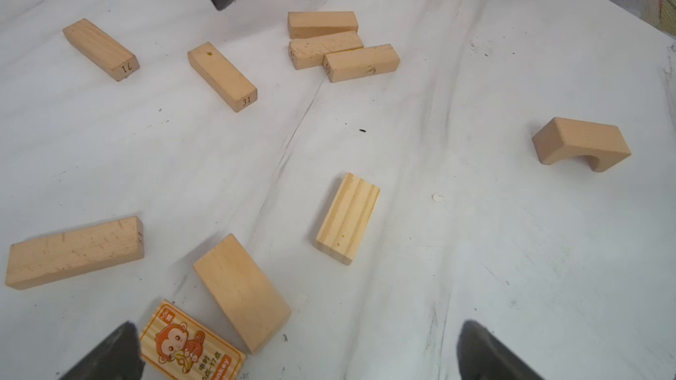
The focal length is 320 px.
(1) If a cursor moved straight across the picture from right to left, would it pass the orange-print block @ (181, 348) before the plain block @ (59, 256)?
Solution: yes
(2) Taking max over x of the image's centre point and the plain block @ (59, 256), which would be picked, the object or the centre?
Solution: the centre
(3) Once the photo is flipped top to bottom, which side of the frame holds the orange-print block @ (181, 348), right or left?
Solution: left
